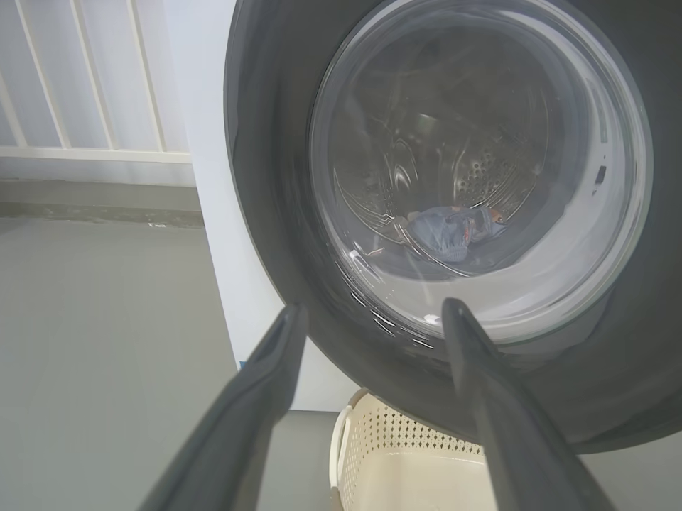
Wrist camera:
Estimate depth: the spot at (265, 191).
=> 0.411 m
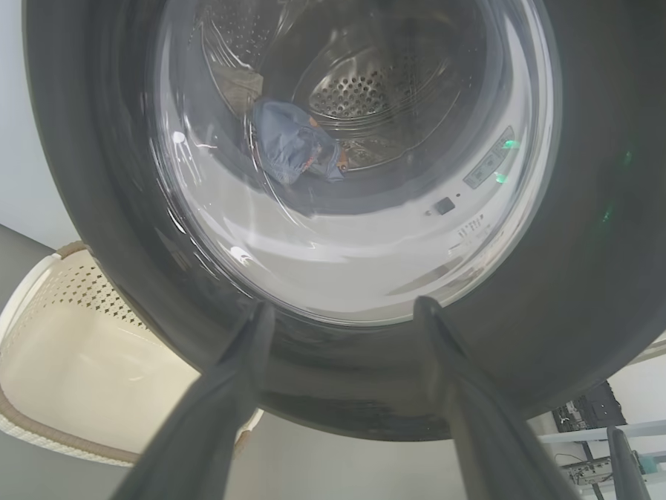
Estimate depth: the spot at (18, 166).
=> 0.420 m
